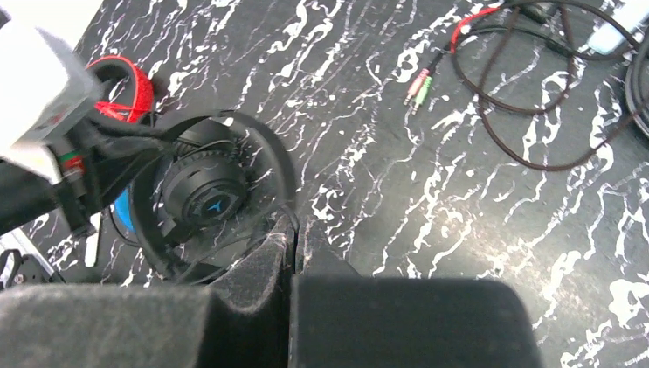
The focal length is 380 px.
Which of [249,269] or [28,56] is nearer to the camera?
[249,269]

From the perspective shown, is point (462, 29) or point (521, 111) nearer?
point (521, 111)

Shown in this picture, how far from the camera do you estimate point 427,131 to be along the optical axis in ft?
1.408

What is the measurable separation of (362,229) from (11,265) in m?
0.596

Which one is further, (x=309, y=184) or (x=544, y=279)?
(x=309, y=184)

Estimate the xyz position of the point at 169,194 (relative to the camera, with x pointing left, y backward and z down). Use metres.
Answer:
(0.171, -0.416, 0.011)

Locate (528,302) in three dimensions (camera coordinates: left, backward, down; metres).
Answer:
(-0.197, -0.368, 0.114)

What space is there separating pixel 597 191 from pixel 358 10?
0.342 meters

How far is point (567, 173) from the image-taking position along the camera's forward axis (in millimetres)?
375

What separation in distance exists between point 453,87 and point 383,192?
0.142 meters

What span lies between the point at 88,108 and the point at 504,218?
37.0 cm

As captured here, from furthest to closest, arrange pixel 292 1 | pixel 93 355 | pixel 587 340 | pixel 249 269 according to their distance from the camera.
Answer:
pixel 292 1, pixel 587 340, pixel 249 269, pixel 93 355

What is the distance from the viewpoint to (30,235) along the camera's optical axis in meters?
0.628

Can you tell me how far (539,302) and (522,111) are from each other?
19.1 cm

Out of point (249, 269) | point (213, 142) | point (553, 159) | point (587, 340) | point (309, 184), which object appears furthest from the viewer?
point (309, 184)

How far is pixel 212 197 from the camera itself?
1.404 feet

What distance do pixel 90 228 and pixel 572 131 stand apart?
43.9 centimetres

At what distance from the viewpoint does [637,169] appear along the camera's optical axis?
35.6 centimetres

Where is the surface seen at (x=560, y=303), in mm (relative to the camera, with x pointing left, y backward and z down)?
(-222, -359, 113)

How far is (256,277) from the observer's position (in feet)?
0.273

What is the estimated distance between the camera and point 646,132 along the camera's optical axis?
34.9 centimetres

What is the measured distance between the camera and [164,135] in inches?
12.62

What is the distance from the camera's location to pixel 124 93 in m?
0.607
